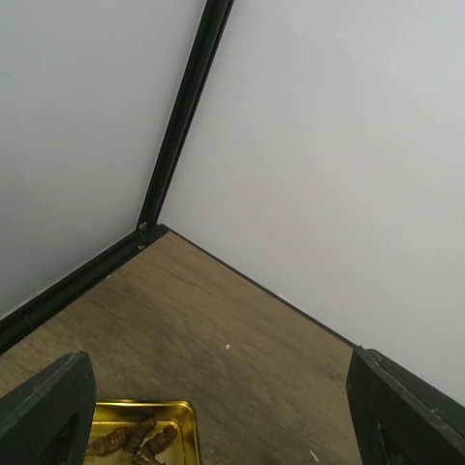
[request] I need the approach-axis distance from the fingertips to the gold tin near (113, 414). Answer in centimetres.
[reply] Approx. 21.6cm.
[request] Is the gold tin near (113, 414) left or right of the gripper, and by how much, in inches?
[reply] From here, 4.5in left.
